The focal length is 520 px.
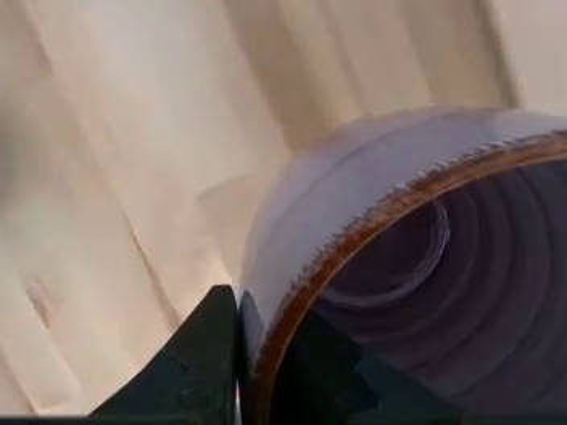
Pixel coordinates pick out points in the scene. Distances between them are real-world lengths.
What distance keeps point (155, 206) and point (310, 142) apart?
10.5 cm

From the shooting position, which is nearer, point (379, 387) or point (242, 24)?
point (379, 387)

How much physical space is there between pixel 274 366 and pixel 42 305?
0.32 metres

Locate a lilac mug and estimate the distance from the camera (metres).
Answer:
[495, 295], 0.149 metres

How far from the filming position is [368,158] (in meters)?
0.10

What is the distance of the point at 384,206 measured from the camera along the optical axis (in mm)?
73

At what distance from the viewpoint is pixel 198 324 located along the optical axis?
84 millimetres

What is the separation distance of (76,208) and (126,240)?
0.128 ft

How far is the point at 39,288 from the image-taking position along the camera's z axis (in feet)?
1.13

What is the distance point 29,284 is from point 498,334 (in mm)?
306

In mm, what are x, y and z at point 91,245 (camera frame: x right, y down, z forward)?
(-129, 22, 335)

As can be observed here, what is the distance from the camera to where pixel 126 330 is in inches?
13.86

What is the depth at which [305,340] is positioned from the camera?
0.08m

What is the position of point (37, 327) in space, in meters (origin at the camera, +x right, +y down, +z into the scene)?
(-0.176, 0.083, 0.352)

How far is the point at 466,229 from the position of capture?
16.1cm

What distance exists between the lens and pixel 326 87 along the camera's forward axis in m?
0.31

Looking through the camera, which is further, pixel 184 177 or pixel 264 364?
pixel 184 177

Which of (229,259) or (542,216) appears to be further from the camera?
(229,259)
